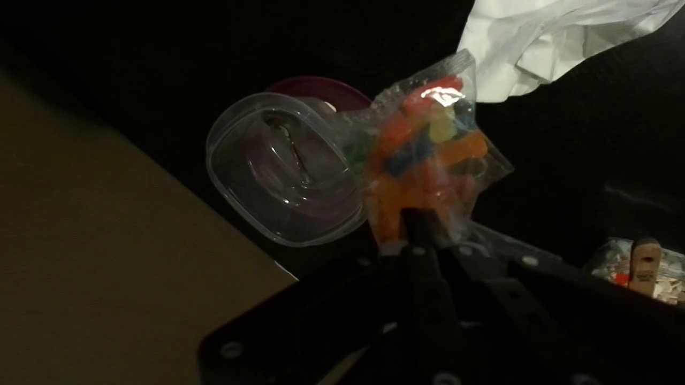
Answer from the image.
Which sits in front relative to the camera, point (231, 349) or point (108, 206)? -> point (231, 349)
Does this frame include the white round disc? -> No.
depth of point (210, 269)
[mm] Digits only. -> 534
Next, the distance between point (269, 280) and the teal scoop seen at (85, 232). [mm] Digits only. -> No teal scoop in view.
